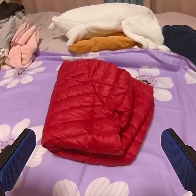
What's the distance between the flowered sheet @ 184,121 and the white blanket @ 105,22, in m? 0.530 m
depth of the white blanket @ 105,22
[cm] 64.6 cm
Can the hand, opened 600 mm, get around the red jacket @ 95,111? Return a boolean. True
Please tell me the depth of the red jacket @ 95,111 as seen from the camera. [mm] 319 mm
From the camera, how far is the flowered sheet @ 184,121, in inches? 15.4 in
